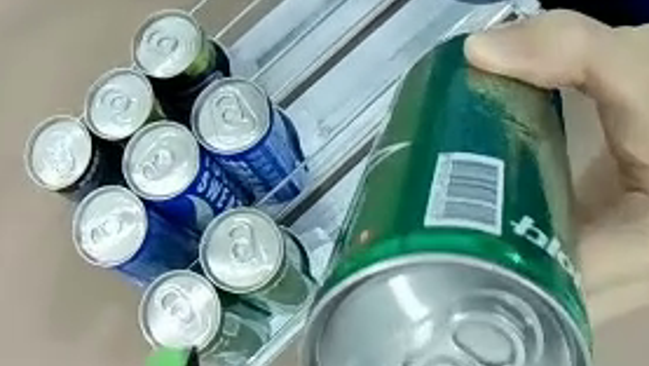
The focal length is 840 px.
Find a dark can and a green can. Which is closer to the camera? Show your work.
Dark can: at (242, 127), depth ≈ 52.3 cm
Green can: at (441, 317), depth ≈ 18.9 cm
Depths: 18.9 < 52.3
Closer: green can
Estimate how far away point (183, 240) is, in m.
0.570
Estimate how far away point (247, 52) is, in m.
0.687
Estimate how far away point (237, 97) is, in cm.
52.8
